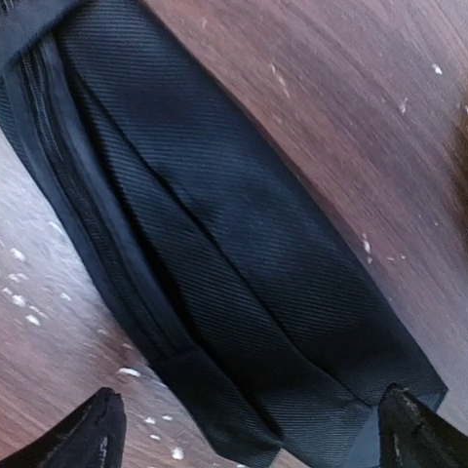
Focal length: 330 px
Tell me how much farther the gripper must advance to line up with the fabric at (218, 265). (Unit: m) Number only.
0.028

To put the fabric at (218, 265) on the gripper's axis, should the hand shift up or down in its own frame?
up

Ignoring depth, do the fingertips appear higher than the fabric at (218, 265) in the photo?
no

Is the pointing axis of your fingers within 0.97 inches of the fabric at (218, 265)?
no

